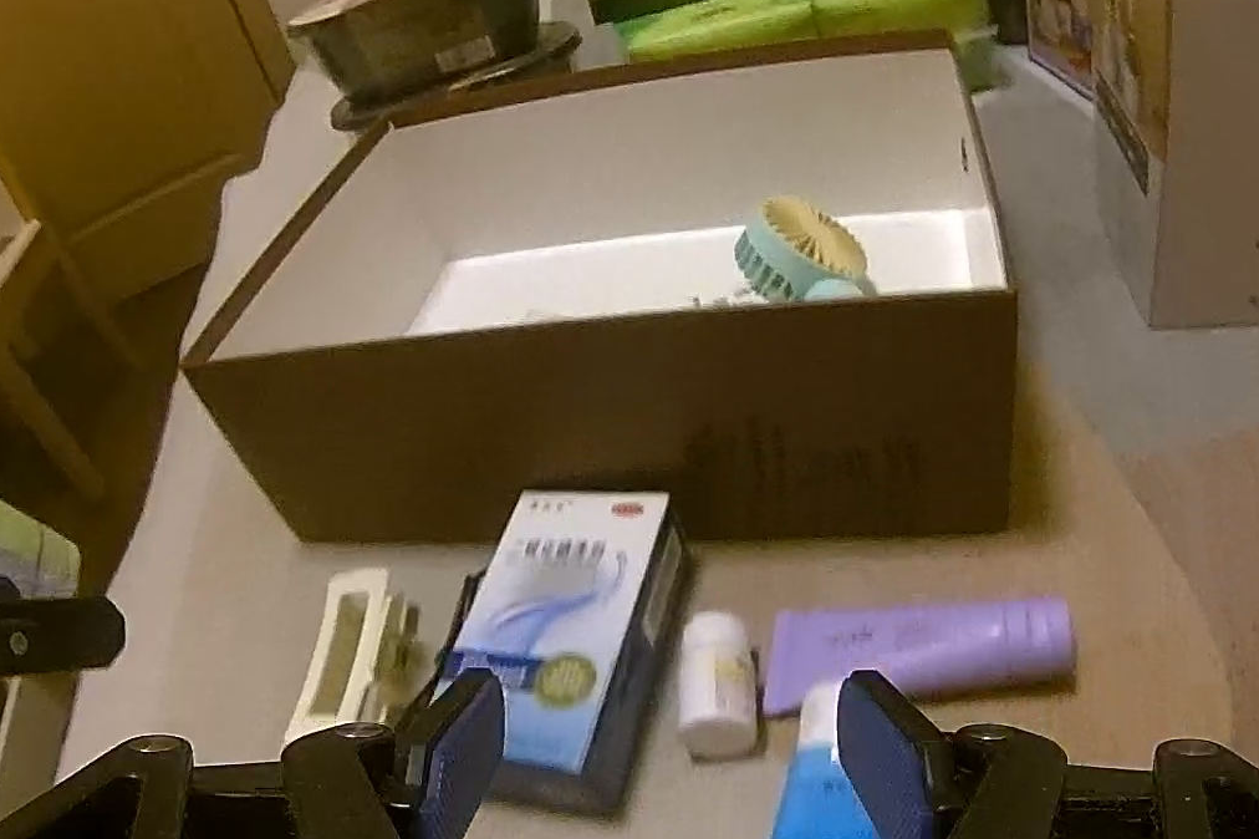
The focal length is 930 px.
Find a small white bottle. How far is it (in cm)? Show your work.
Pixel: (718, 670)
Endpoints: (717, 611), (717, 759)
Size in pixels = 759 - 611 = 148 px
Real size ≈ 5.3 cm
Distance = focal length × real size / size in pixels = 930 × 5.3 / 148 = 33.3 cm
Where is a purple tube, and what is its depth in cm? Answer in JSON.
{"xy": [987, 641], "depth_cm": 29.9}
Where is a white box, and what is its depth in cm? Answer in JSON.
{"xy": [1257, 51], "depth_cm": 30.5}
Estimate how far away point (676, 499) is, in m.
0.37
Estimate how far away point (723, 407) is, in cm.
33.2
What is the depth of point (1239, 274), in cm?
38.3
